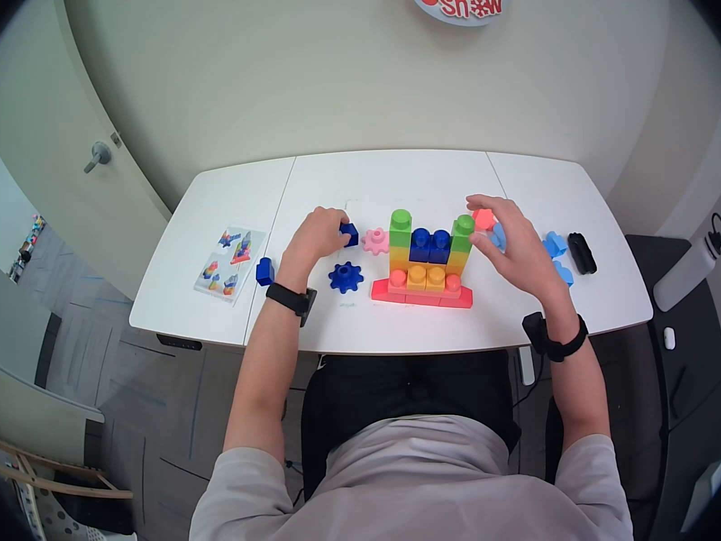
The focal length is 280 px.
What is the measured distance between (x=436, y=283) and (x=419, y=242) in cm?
7.7

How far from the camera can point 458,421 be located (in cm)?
42.1

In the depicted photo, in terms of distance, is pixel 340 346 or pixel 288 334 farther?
pixel 340 346

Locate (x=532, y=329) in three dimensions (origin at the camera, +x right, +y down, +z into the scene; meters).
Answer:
(0.259, 0.091, 0.353)

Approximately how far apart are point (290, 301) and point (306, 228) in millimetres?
126

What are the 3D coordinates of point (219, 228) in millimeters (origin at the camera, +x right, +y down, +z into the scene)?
(-384, -114, 680)

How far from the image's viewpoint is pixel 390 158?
76.4 cm

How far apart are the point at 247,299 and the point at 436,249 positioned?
39.6 centimetres

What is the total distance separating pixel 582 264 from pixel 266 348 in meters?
0.691

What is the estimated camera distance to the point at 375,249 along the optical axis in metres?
0.585

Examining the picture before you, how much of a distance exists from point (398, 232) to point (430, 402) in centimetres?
32.6

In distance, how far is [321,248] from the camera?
1.459ft

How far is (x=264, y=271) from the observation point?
1.833 ft

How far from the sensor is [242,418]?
0.305m

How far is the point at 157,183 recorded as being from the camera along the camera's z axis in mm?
907

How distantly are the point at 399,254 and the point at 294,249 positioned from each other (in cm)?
16.9

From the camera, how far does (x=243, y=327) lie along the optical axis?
0.526 m

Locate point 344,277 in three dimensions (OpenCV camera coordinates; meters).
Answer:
(-0.032, 0.015, 0.541)

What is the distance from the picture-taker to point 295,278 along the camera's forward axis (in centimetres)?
41.6
